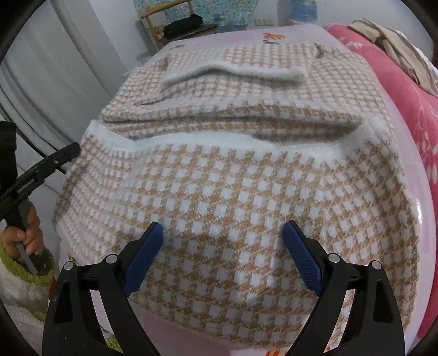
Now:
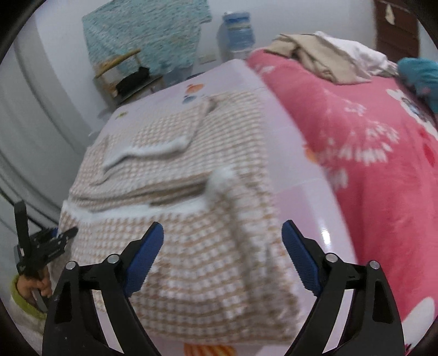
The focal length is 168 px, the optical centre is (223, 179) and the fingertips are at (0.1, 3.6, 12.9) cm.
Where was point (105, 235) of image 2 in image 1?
[166, 171]
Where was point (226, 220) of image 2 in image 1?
[370, 180]
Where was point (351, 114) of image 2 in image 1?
[436, 119]
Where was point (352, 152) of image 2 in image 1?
out of view
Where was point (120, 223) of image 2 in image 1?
[202, 154]
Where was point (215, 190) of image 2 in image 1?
[367, 139]
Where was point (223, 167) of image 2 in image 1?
[373, 116]
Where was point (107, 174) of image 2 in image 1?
[169, 90]
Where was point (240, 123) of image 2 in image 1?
[363, 80]
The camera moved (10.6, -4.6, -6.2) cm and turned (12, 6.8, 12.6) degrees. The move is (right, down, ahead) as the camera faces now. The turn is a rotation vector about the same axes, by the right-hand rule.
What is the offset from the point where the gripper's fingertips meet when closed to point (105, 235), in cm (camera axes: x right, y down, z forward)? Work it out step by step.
In image 1: (166, 171)
Lens distortion: too large to triangulate
Depth: about 17.9 cm
Right of the camera: about -16.2 cm
Down from the camera: about 7.7 cm
From the fingertips = (right, down, depth) - fingertips = (-16.2, 7.7, 17.9) - (0.1, 3.6, 12.9) = (-16.3, 4.1, 5.0) cm
Between the fingers? no
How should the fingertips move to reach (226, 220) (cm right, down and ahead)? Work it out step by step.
In image 1: (370, 180)
Lens distortion: too large to triangulate
Depth: about 17.2 cm
Right of the camera = (x - centre x) * depth / focal length = (226 - 223) * 17.2 / 168 = 0.3 cm
Down from the camera = (y - centre y) * depth / focal length = (220 - 179) * 17.2 / 168 = 4.2 cm
From the fingertips = (right, down, depth) - fingertips = (0.3, 4.2, 17.2) - (0.1, 3.6, 12.9) = (0.2, 0.6, 4.3) cm
Between the fingers? no
